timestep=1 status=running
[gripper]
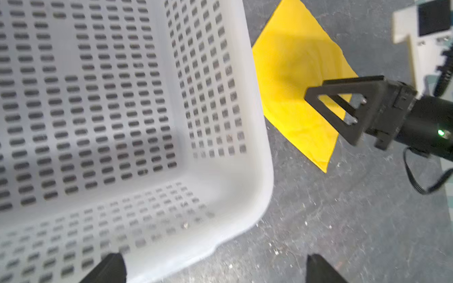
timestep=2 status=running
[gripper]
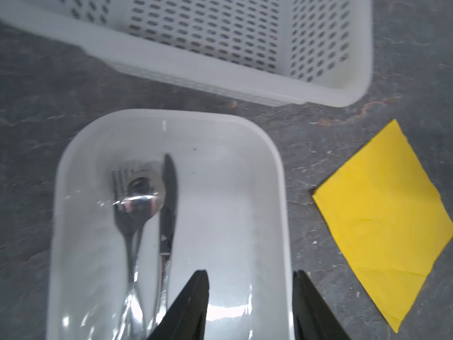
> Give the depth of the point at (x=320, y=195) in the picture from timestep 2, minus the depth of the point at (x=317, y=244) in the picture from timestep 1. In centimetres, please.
-10.1 centimetres
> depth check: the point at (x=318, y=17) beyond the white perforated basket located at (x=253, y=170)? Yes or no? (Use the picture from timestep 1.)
yes
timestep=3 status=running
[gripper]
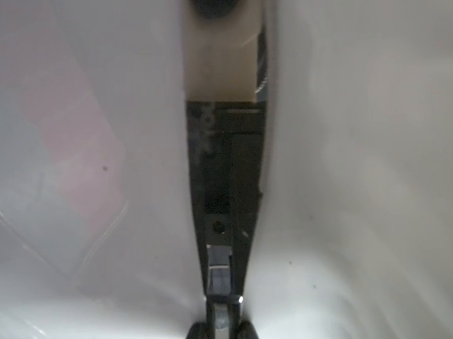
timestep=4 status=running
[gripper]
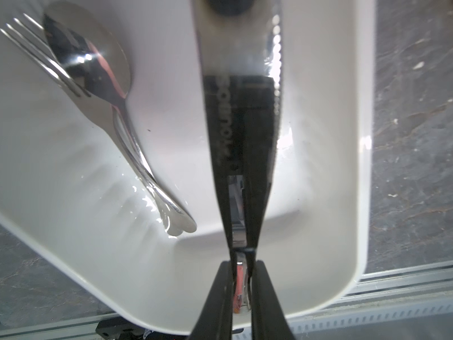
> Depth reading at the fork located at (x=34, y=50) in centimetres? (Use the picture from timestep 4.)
~11.4 centimetres
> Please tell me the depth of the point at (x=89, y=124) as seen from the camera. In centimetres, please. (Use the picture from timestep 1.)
~21.2 centimetres
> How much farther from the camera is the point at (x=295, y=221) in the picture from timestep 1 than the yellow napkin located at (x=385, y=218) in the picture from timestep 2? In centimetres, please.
6.6 centimetres
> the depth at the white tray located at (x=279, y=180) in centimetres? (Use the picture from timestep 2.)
~17.2 centimetres
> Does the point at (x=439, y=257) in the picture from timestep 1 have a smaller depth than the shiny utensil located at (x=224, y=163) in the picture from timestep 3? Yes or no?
no
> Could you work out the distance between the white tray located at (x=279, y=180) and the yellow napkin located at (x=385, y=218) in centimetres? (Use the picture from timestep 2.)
~21.1 centimetres
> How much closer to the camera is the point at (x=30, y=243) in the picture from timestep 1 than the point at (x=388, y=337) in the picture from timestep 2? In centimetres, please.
8.7 centimetres
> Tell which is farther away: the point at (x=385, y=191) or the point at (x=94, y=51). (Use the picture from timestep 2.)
the point at (x=385, y=191)
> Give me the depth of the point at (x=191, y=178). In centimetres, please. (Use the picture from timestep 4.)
~15.8 centimetres
